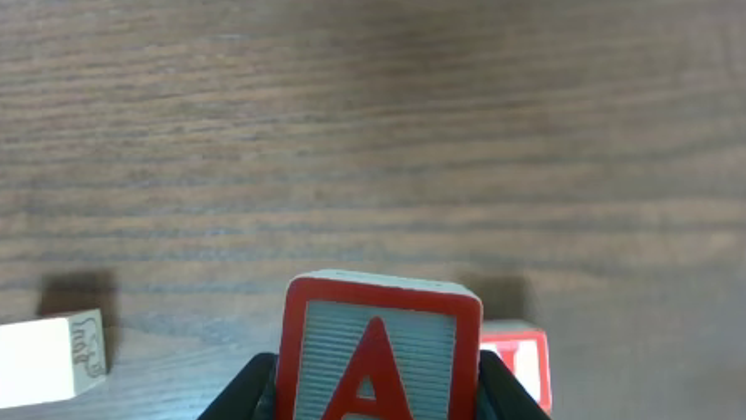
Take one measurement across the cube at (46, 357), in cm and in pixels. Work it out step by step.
Real size ≈ 3.1 cm
Opposite edges: (40, 320), (54, 401)
Size in the image = √((54 - 40)² + (401 - 320)²) = 82 px
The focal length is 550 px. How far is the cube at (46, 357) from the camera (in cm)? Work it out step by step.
Distance = focal length × real size / size in the image = 550 × 3.1 / 82 = 20.8 cm
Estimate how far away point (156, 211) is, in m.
0.240
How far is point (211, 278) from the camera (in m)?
0.238
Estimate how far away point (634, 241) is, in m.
0.245
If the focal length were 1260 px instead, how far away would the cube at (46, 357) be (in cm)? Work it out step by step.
Distance = focal length × real size / size in the image = 1260 × 3.1 / 82 = 47.6 cm
